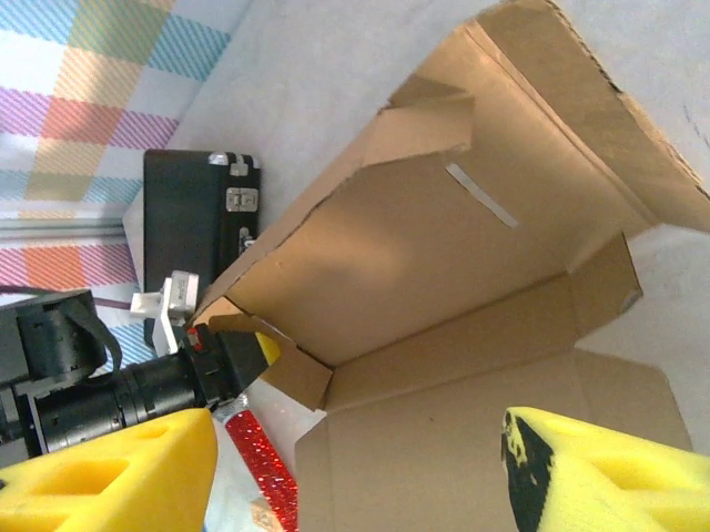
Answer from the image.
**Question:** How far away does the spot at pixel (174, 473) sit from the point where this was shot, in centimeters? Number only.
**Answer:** 7

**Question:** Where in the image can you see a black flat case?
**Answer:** (201, 211)

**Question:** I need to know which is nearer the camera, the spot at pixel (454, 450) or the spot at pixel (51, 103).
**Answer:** spot at pixel (454, 450)

